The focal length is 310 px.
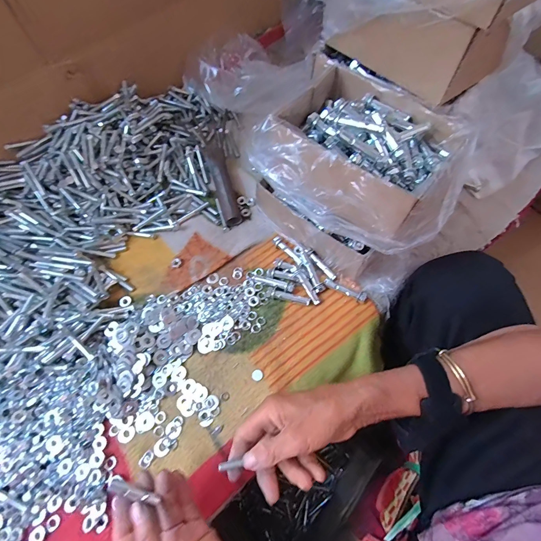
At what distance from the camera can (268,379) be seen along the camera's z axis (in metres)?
0.370

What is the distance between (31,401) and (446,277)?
1.662ft

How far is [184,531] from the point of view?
0.906 feet

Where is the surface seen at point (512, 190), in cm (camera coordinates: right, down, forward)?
(37.4, -12.4, 47.9)

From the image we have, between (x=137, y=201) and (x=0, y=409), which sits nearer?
(x=0, y=409)

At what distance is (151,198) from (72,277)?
6.12 inches

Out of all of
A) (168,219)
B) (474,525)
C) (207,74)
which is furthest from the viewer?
(207,74)

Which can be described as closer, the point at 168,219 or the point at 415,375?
the point at 415,375

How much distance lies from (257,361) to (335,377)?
10.0 centimetres

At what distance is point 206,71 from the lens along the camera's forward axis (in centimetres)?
51.0

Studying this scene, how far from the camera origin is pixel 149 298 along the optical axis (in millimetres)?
411

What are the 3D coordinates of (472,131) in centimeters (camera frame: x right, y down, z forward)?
(20.8, -14.3, 31.8)

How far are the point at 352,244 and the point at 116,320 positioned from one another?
301 mm

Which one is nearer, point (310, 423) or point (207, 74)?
point (310, 423)

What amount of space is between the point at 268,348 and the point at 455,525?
0.266 m

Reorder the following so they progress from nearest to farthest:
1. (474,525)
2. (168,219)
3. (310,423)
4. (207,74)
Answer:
(310,423) → (474,525) → (168,219) → (207,74)

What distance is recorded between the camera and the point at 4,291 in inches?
14.91

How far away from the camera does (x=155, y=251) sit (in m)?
0.445

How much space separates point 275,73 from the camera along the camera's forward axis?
1.823 ft

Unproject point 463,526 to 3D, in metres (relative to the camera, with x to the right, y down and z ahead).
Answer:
(0.200, 0.265, 0.323)

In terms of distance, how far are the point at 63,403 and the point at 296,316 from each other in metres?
0.286

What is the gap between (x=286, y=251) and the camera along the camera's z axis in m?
0.433

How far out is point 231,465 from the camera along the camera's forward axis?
0.290 metres
